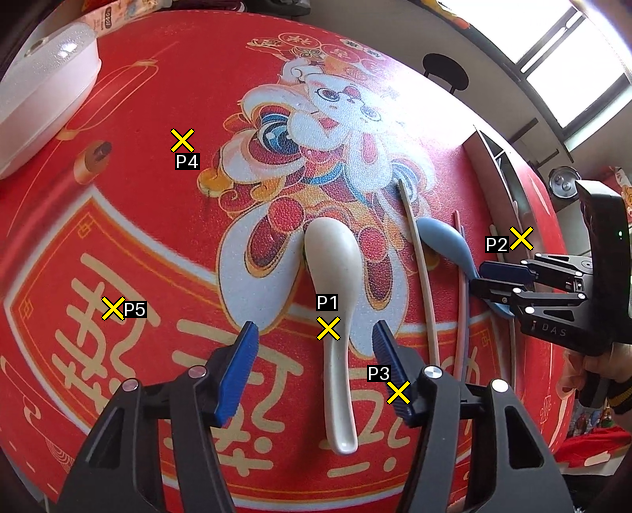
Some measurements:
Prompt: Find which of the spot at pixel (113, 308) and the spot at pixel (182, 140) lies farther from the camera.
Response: From the camera's viewpoint, the farther of the spot at pixel (113, 308) and the spot at pixel (182, 140) is the spot at pixel (182, 140).

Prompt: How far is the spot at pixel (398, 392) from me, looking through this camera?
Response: The estimated depth of the spot at pixel (398, 392) from the camera is 7cm.

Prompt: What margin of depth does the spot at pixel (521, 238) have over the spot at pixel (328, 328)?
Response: The spot at pixel (521, 238) sits deeper in the scene than the spot at pixel (328, 328), by 7cm.

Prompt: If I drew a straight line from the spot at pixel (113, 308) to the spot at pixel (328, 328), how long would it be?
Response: The segment joining the spot at pixel (113, 308) and the spot at pixel (328, 328) has a length of 13cm.

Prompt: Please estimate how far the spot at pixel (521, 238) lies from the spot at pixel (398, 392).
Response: A string stretched from the spot at pixel (521, 238) to the spot at pixel (398, 392) would measure 26cm.

